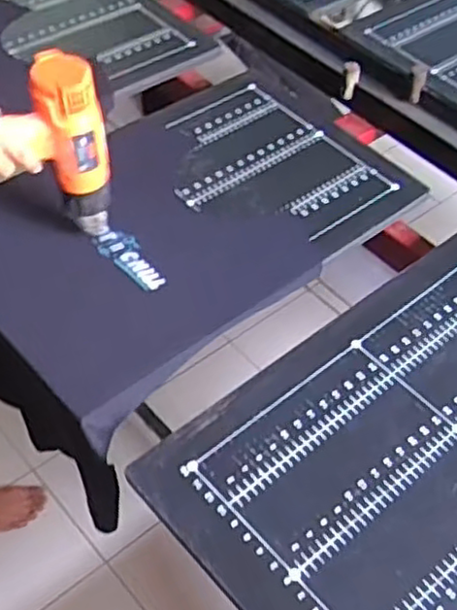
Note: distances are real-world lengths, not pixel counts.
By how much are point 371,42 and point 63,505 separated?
3.633 ft

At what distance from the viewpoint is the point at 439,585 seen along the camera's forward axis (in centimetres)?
60.8

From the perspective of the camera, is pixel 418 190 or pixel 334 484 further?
pixel 418 190

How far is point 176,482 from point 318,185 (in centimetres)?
48.9

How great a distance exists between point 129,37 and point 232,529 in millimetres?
872

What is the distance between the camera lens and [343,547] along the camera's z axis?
639 millimetres

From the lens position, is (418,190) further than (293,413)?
Yes

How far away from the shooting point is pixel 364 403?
2.451 ft

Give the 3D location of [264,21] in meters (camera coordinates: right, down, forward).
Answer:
(0.066, -0.474, 1.229)

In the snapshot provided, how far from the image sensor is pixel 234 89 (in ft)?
3.748

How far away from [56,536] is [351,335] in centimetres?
94.5

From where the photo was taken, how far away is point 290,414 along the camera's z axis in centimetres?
74.4

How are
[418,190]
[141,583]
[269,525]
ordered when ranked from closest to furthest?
[269,525], [418,190], [141,583]

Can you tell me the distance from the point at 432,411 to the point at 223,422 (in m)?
0.233

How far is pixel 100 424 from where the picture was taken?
2.525ft

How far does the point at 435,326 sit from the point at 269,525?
0.326m

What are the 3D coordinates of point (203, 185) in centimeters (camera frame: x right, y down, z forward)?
(-3.2, -16.2, 98.5)

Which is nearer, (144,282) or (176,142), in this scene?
(144,282)

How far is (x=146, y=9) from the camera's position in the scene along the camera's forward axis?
125.4cm

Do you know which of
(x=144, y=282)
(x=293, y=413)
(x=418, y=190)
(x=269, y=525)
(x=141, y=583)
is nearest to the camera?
(x=269, y=525)

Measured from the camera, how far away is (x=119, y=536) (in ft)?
4.684

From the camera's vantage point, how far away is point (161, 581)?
4.448 ft

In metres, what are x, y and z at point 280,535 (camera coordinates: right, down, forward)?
(0.052, 0.229, 0.653)
